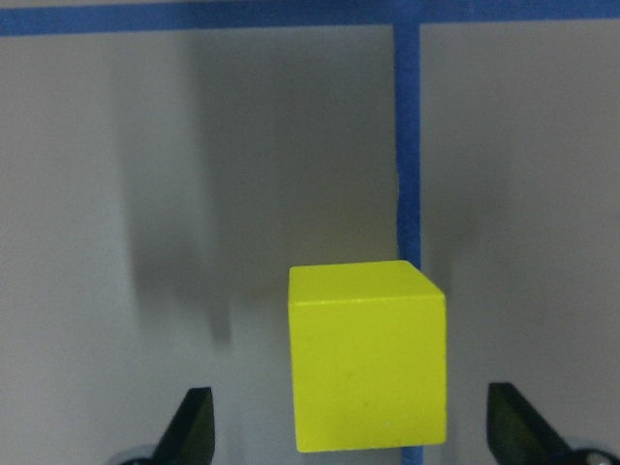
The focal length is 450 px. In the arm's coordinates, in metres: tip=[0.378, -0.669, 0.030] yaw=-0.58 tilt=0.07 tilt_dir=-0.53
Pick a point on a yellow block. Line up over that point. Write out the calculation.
Yellow block: pixel (369, 358)
Where the gripper would land: (347, 395)
Error right in the picture ~ 0.005 m
Error up in the picture ~ 0.020 m
Picture right, in the arm's axes = (cos(yaw), sin(yaw)) = (cos(-0.58), sin(-0.58)) = (0.836, -0.548)
Picture up, in the arm's axes = (-sin(yaw), cos(yaw)) = (0.548, 0.836)
Move = error right * picture right + error up * picture up = 0.005 * (0.836, -0.548) + 0.020 * (0.548, 0.836) = (0.015, 0.014) m
Goal = tip + move = (0.378, -0.669) + (0.015, 0.014) = (0.393, -0.655) m
Distance to move = sqrt(0.015**2 + 0.014**2) = 0.021 m
Lined up before moving (within 0.02 m)? 0.021 >= 0.02, so no
